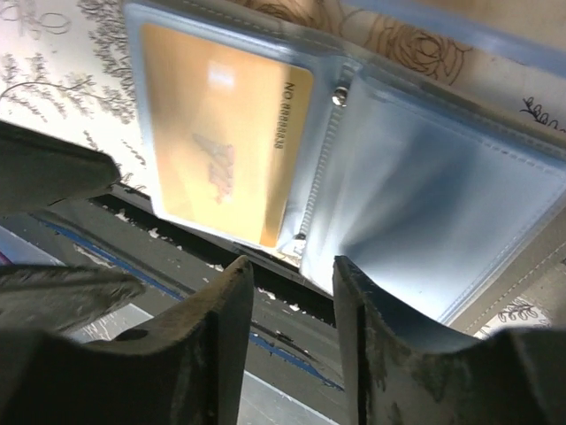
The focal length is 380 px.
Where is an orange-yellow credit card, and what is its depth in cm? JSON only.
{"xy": [229, 95], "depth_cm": 11.8}
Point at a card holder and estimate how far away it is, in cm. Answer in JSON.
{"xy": [443, 190], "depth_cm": 10.9}
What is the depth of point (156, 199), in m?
0.168
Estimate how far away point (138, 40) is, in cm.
11.5
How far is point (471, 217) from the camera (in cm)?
11.0
